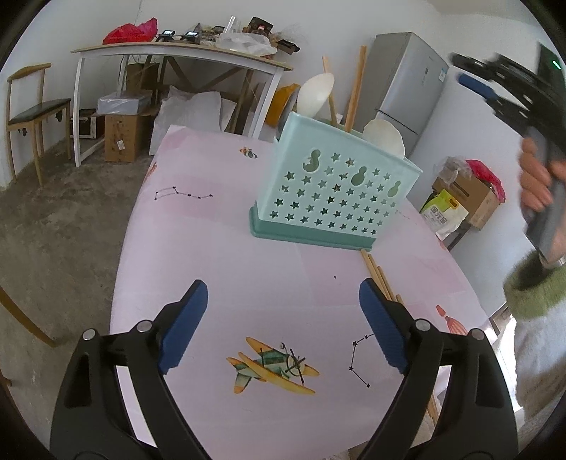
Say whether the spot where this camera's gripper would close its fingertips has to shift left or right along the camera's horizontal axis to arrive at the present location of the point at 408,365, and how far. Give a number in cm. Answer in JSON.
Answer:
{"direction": "right", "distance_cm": 4.1}

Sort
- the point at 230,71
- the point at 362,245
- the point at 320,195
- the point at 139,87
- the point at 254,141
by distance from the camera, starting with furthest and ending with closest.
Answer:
the point at 230,71
the point at 139,87
the point at 254,141
the point at 362,245
the point at 320,195

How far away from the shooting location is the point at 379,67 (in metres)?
1.494

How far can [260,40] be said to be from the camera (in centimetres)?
74.3

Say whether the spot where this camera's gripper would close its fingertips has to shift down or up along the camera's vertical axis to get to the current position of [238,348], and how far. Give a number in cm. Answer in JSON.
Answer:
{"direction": "down", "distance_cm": 5.8}

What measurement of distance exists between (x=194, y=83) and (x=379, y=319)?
6.898 ft

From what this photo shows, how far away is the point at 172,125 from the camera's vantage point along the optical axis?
1.508ft

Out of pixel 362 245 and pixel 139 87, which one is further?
pixel 139 87

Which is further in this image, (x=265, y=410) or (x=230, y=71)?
(x=230, y=71)

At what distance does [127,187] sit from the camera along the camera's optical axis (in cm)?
88.5

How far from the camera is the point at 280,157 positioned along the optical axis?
0.642 ft

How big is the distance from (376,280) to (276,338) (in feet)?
0.521

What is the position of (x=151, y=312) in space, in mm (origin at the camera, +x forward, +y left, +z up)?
(136, 103, -68)

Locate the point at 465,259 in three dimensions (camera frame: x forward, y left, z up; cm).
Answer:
(123.9, -141.1, -26.8)

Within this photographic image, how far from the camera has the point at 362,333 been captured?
0.188 metres

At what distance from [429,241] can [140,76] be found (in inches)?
78.33

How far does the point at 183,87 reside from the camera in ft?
4.591

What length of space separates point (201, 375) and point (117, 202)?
1000 mm

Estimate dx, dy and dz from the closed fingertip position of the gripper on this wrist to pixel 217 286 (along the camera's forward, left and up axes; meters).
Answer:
(0.048, 0.058, -0.019)

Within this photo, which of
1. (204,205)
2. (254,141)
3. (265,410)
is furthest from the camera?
(254,141)

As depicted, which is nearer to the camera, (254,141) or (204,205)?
(204,205)

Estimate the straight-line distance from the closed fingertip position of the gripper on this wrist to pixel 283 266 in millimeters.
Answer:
95

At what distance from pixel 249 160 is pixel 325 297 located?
1.018 ft

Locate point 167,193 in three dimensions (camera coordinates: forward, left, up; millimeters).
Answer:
(252, 153, 41)

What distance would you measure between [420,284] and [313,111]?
0.294 meters

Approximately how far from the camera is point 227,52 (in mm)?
657

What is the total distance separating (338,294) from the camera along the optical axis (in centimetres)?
22.0
